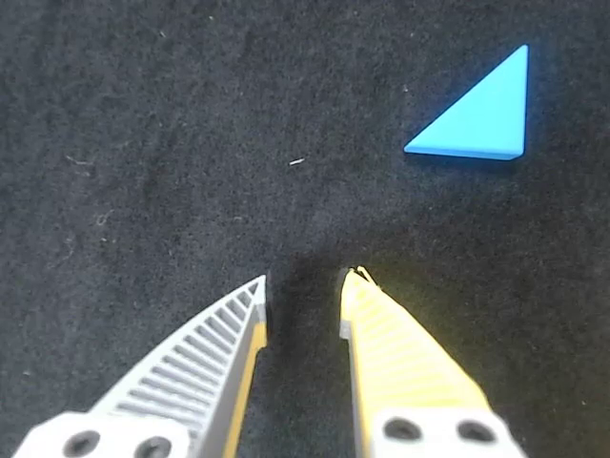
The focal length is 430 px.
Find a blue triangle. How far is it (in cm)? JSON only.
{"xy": [479, 118], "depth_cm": 12.7}
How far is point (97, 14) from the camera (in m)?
0.131
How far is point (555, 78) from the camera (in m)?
0.136
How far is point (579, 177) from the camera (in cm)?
13.7
